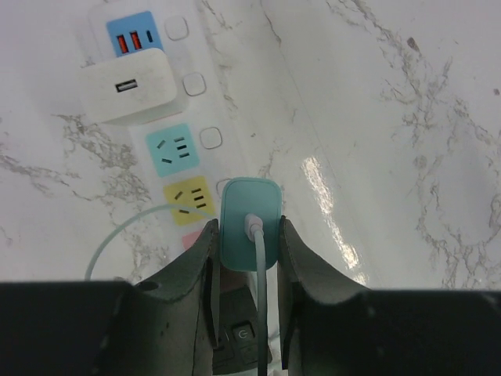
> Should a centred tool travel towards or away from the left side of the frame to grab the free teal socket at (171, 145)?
towards
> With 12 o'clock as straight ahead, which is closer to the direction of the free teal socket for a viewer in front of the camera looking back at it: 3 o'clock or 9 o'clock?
3 o'clock
